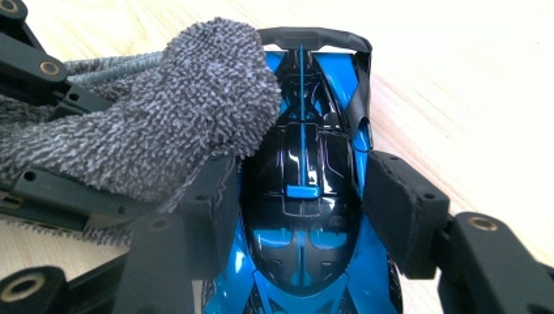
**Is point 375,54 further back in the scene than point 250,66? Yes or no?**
Yes

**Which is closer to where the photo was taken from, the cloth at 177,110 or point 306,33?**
cloth at 177,110

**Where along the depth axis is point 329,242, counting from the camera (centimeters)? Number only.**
8.6

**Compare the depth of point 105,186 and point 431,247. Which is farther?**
point 105,186

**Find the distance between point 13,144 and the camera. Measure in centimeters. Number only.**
8.7

